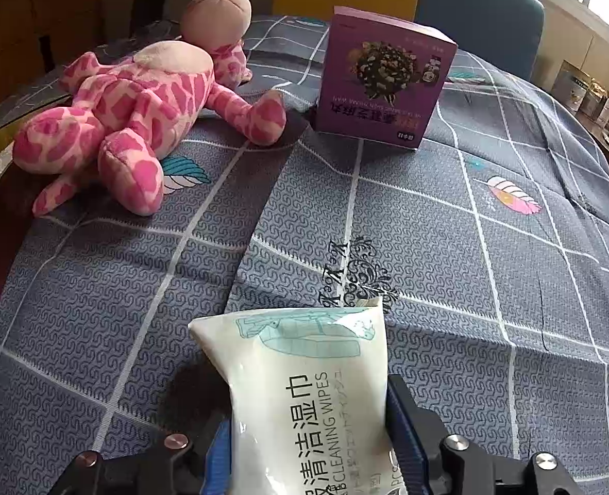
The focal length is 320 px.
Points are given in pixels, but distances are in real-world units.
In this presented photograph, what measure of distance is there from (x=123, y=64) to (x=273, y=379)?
0.235m

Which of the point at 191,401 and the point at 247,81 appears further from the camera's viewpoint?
the point at 247,81

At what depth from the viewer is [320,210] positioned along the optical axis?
0.200 metres

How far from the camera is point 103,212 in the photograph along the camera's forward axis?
18.8 cm

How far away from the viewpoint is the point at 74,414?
0.101 metres

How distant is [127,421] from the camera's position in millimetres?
105

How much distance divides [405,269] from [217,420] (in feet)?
0.455

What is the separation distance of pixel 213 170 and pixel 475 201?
217 millimetres

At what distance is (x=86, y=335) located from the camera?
12.9 centimetres

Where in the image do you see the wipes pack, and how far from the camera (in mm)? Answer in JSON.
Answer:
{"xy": [310, 413], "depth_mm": 94}

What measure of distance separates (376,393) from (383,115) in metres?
0.239

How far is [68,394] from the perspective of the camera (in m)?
0.107

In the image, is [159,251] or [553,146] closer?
[159,251]

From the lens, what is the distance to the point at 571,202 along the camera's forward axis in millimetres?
287

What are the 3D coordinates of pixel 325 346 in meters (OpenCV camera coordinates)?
(0.007, 0.034, 0.105)

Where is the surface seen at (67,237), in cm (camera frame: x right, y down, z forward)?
(-16.6, -1.4, 17.7)

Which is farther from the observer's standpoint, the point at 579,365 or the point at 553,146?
the point at 553,146

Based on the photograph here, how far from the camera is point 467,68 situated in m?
0.458
